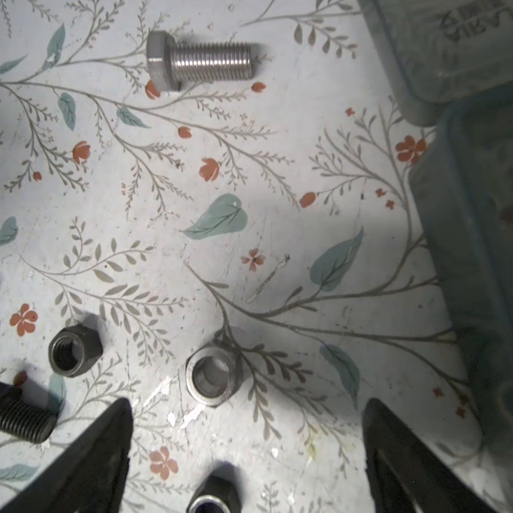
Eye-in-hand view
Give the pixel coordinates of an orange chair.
I'd need a view that shows the orange chair, and this one doesn't.
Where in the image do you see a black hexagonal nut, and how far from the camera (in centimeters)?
(213, 495), 12.3 cm
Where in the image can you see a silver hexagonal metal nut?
(209, 375)
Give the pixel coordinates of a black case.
I don't see a black case.
